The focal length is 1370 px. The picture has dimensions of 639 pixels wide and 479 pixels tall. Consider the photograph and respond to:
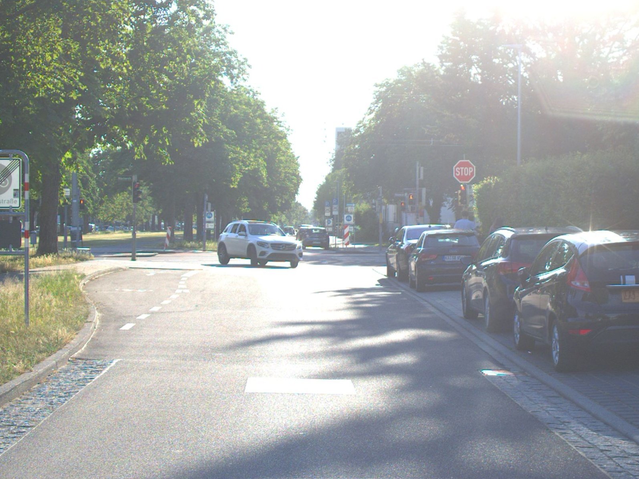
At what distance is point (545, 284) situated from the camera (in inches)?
630

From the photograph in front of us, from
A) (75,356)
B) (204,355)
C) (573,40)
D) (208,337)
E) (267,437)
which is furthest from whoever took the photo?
(573,40)

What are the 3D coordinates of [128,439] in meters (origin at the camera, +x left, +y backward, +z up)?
(1.37, -9.89, -1.43)

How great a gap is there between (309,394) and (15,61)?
16012 mm

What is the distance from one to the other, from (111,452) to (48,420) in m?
1.60

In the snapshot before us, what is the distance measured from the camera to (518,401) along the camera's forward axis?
12.6 meters

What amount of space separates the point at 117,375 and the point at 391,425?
4032 mm

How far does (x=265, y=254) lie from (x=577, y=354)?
36.3 meters

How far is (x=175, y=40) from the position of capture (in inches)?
1752

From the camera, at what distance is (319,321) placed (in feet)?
71.6

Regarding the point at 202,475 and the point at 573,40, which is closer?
the point at 202,475

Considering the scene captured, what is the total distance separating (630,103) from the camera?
35.5m

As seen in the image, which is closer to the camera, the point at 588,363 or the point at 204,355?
the point at 588,363

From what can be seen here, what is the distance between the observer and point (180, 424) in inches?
423

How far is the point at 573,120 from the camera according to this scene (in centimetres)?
4794

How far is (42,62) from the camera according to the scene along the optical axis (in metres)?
26.5

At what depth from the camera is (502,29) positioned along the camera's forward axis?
158 ft

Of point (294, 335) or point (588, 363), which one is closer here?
point (588, 363)

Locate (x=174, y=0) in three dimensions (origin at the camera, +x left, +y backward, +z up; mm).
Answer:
(4501, -42660, 7382)

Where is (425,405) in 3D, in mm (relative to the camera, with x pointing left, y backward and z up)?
(-932, -12026, -1447)

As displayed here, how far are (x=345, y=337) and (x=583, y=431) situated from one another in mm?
8502

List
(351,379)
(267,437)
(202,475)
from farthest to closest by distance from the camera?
(351,379) → (267,437) → (202,475)

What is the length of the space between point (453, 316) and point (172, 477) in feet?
50.4
